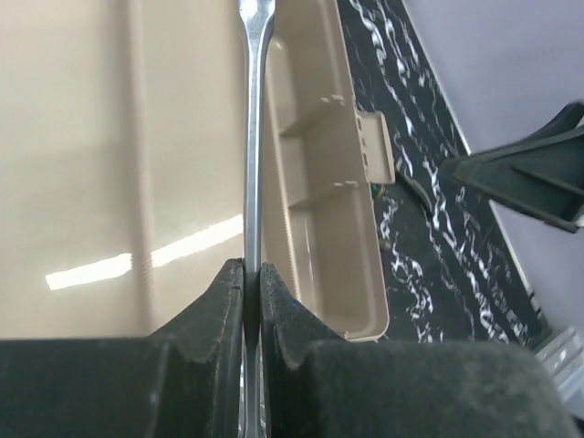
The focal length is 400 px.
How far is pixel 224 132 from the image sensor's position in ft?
1.113

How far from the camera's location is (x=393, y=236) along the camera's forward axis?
0.590 metres

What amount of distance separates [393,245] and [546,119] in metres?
0.332

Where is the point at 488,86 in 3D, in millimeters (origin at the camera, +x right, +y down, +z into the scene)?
(338, -230, 711)

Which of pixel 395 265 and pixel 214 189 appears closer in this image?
pixel 214 189

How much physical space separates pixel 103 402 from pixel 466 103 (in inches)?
32.18

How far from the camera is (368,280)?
409mm

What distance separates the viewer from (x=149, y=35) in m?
0.327

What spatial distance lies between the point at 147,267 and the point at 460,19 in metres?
0.697

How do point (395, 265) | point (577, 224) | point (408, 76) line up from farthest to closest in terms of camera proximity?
point (408, 76), point (395, 265), point (577, 224)

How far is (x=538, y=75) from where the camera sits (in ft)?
2.130

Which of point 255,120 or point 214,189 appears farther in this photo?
point 214,189

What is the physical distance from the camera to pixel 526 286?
0.715 metres

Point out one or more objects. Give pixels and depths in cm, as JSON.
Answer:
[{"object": "tray", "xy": [325, 182], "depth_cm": 47.4}, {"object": "wrench", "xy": [254, 138], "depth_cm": 13.6}]

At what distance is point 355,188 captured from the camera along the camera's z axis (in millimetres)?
437

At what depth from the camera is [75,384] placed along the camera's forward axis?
0.029m

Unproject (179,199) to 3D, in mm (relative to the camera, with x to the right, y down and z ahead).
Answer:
(-91, -16, 311)
